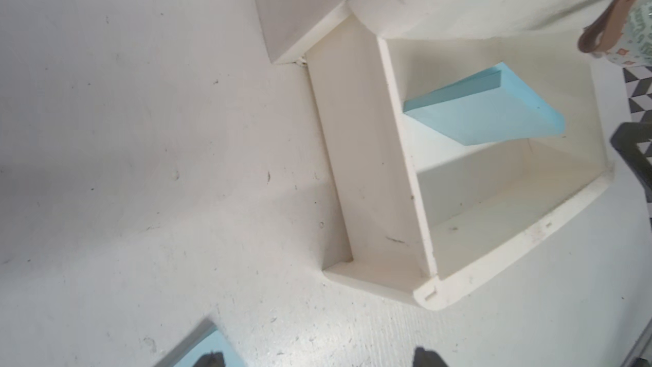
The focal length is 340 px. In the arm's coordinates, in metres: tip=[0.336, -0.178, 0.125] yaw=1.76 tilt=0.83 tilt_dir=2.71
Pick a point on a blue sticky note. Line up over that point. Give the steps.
Blue sticky note: at (486, 108)
Where the gripper would land: (199, 297)
Gap right in the picture ≈ 0.159 m
Gap up in the picture ≈ 0.105 m
Picture right, in the arm's axes = (cos(yaw), sin(yaw)) = (cos(1.76), sin(1.76)) = (-0.188, 0.982)
Picture up, in the arm's axes = (-sin(yaw), cos(yaw)) = (-0.982, -0.188)
Move = gap right × picture right + gap up × picture up = 0.159 × (-0.188, 0.982) + 0.105 × (-0.982, -0.188) = (-0.133, 0.136) m
New position = tip + move = (0.336, -0.178) + (-0.133, 0.136) = (0.203, -0.042) m
Distance to move = √((-0.133)² + 0.136²) = 0.190 m
Lined up already (within 0.02 m)? 0.190 ≥ 0.02, so no
